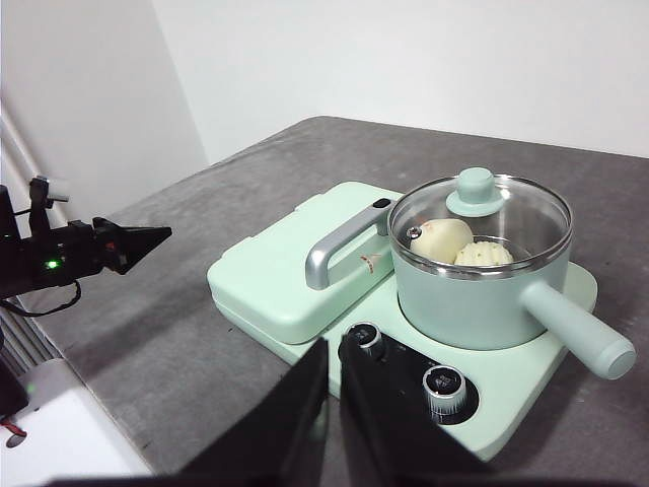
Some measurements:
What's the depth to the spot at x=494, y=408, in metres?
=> 0.35
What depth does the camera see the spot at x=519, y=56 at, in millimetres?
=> 769
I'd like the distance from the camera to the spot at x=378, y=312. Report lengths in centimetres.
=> 46
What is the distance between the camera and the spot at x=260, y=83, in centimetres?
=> 131
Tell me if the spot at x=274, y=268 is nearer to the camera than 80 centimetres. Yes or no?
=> Yes.
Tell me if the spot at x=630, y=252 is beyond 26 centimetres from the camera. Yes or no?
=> Yes.
